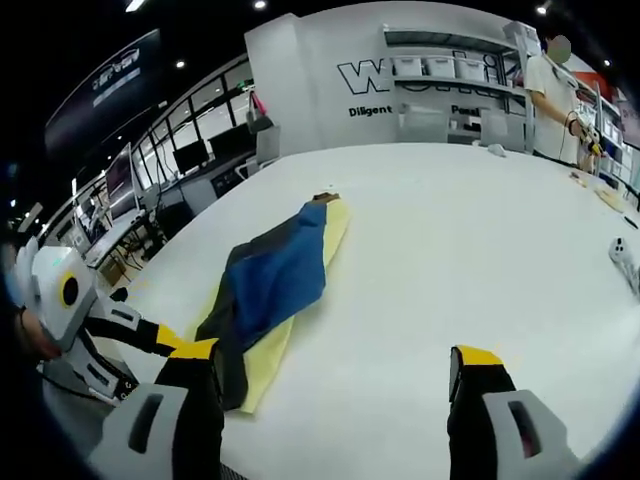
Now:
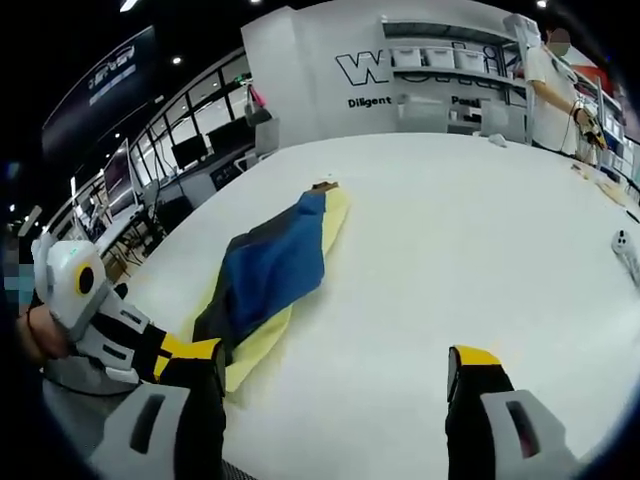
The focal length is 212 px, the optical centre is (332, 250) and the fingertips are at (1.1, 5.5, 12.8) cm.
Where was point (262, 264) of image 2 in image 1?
[264, 276]
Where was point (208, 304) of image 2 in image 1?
[209, 314]
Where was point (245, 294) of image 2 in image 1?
[248, 306]
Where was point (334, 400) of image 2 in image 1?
[336, 408]
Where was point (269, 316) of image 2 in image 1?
[272, 327]
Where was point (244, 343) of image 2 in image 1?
[248, 355]
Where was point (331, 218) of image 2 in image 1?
[332, 230]
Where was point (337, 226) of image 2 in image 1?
[338, 238]
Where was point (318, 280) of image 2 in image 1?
[319, 292]
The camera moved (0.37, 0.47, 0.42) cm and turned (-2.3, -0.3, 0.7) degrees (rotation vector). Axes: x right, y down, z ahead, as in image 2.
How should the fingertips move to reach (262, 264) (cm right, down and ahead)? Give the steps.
In image 1: (264, 276)
Lens distortion: small
Corrected for the turn = (264, 276) rotated by (2.3, 0.3, -0.7) degrees = (266, 268)
Shift in x = 266 - 262 = 4 px, too small to triangulate
Estimated depth ≈ 23.7 cm
Right of the camera ≈ -8.2 cm
Down from the camera ≈ 1.6 cm
Offset = (right, down, depth) - fingertips = (-8.2, 1.6, 23.7) - (1.1, 5.5, 12.8) = (-9.3, -3.9, 10.9) cm
If I closed now, would that point be between the fingertips? no
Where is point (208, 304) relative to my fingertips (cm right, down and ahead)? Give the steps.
In image 1: (209, 314)
Lens distortion: too large to triangulate
Estimated depth ≈ 25.0 cm
Right of the camera ≈ -17.2 cm
Down from the camera ≈ 7.5 cm
Offset = (right, down, depth) - fingertips = (-17.2, 7.5, 25.0) - (1.1, 5.5, 12.8) = (-18.3, 2.0, 12.2) cm
If I closed now, would that point be between the fingertips? no
